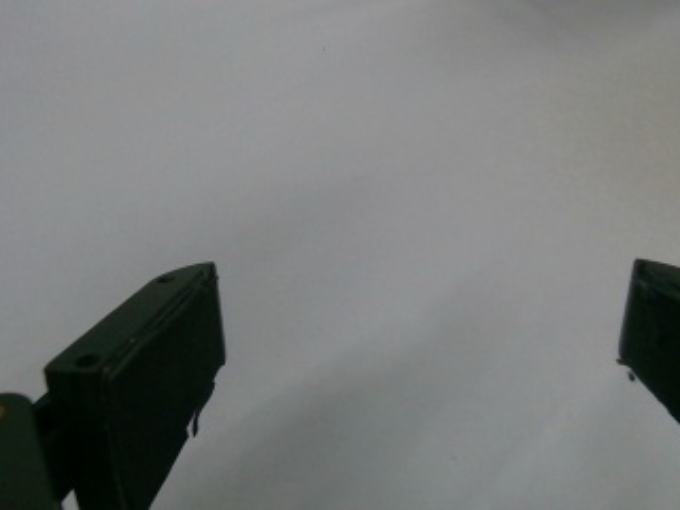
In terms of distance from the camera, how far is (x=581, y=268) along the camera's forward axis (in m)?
0.164

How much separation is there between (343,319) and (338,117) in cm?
10.5

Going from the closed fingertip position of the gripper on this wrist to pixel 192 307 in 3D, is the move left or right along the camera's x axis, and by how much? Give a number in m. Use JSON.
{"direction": "left", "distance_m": 0.044}

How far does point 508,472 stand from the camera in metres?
0.123

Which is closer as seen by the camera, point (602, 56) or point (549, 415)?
point (549, 415)

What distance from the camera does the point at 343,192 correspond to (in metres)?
0.185

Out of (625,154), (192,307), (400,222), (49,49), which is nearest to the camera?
(192,307)

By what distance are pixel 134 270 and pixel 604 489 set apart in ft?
0.521

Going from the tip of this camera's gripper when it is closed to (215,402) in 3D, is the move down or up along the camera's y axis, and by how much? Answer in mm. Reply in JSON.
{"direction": "down", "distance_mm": 35}

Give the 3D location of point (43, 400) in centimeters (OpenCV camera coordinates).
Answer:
(-4.0, 2.0, 6.6)

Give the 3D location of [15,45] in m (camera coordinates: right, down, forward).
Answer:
(-0.161, -0.104, 0.241)

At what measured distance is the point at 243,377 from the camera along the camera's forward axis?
14.0 centimetres

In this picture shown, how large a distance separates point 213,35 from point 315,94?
7.6 cm

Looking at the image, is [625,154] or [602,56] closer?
[625,154]

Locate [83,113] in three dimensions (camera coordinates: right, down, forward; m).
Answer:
(-0.112, -0.062, 0.211)

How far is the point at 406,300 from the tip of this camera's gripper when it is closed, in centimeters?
4.4

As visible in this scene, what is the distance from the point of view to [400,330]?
14.9cm

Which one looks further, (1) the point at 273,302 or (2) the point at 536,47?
(2) the point at 536,47

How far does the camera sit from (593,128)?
0.213m

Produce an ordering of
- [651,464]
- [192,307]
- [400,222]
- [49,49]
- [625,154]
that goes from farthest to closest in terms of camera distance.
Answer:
[49,49]
[625,154]
[400,222]
[651,464]
[192,307]

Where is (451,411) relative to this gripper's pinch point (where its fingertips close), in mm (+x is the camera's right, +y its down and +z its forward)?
(15, 38, 21)

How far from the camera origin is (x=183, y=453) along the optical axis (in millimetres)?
127

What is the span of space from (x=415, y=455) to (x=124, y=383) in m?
0.087

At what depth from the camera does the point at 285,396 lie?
0.136m

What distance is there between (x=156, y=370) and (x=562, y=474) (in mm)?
111

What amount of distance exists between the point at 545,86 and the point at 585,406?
17.1cm

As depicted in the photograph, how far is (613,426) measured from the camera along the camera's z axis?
0.130m
